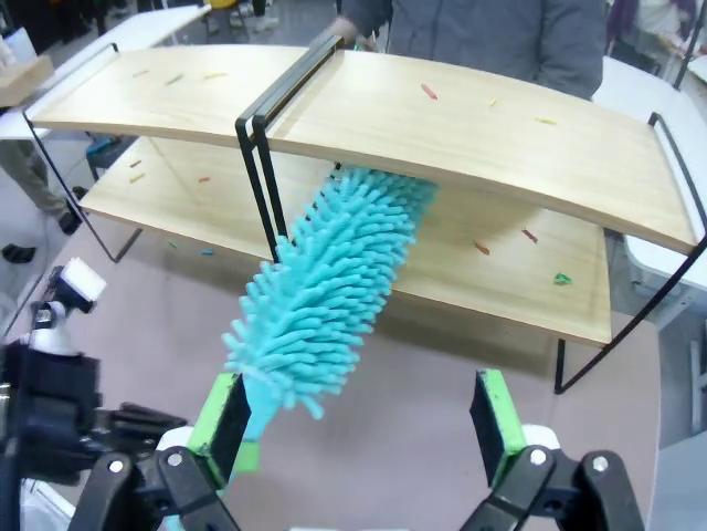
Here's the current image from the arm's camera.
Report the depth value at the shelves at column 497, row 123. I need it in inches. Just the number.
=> 13.1
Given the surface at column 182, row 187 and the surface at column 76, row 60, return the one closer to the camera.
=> surface at column 182, row 187
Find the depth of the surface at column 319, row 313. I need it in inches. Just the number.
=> 11.9
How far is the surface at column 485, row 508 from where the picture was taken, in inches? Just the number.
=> 2.9
